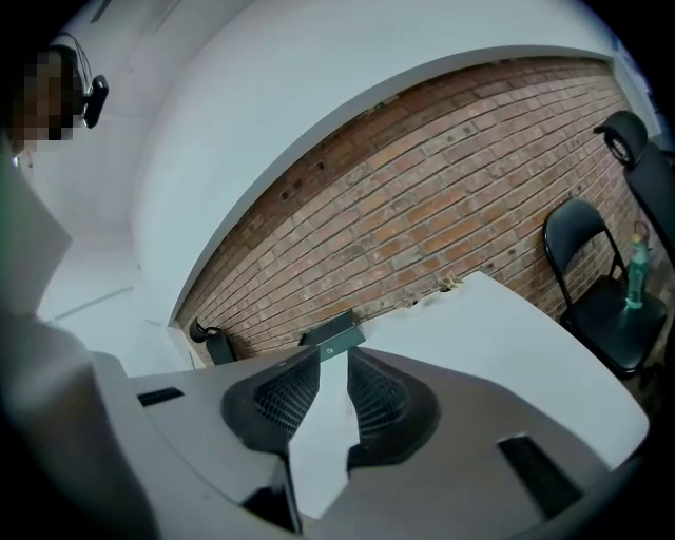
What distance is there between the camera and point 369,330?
57.5 centimetres

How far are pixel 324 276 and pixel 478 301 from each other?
0.560 m

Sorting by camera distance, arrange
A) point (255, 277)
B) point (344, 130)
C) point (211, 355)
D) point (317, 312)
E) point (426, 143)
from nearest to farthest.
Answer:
point (426, 143) → point (344, 130) → point (317, 312) → point (255, 277) → point (211, 355)

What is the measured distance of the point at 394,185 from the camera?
0.511 m

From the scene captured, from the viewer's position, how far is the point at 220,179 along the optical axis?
1.843ft

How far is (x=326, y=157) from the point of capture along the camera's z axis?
556 millimetres

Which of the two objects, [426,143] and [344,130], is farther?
[344,130]

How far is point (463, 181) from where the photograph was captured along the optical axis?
1.407ft

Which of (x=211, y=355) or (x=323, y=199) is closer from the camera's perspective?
(x=323, y=199)

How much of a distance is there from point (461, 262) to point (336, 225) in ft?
1.615

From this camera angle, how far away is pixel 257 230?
0.743 metres

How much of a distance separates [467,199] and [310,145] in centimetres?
59.4

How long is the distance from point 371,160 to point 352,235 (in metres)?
0.290

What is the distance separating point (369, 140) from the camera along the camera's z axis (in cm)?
49.2

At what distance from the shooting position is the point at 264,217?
712 mm

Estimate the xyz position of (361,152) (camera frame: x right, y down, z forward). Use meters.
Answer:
(0.092, -0.431, 0.514)

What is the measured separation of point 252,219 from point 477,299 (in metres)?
0.966

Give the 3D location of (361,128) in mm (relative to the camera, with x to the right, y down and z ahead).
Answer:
(93, -530, 486)

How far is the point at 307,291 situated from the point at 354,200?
44.7 centimetres

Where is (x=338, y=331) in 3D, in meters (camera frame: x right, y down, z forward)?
(0.005, 0.227, 0.546)

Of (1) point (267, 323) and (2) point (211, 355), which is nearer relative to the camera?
(1) point (267, 323)

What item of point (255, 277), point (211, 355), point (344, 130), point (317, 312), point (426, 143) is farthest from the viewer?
point (211, 355)

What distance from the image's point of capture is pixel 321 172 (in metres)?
0.579
